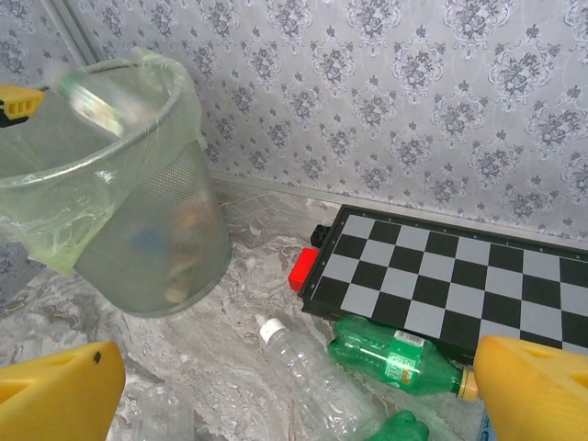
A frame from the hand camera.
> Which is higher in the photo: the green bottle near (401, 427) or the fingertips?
the fingertips
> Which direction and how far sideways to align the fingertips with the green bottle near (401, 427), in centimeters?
right: 10.0 cm
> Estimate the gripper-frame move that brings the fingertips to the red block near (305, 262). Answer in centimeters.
right: 1.5 cm, down: 20.4 cm, forward: 37.6 cm
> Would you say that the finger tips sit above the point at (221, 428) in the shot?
yep
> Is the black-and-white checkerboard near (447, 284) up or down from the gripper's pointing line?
down
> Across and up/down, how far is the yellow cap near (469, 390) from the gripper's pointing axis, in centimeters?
right: 17.6 cm, down: 23.8 cm
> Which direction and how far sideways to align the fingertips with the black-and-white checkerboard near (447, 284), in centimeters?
right: 19.2 cm
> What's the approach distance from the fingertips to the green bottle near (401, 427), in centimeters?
15.2 cm
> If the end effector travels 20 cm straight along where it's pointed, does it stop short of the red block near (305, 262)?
yep
